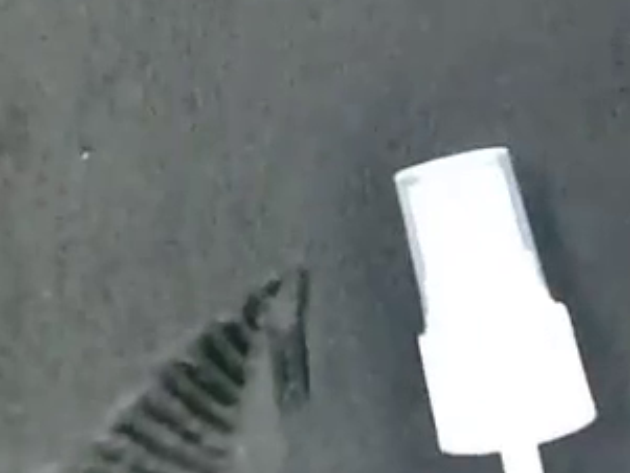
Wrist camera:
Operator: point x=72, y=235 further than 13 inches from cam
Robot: no
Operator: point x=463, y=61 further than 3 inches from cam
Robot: yes
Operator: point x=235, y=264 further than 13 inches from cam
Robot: no
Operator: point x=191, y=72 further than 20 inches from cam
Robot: no
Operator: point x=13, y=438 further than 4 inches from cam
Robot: yes
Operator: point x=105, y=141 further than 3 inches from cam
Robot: yes
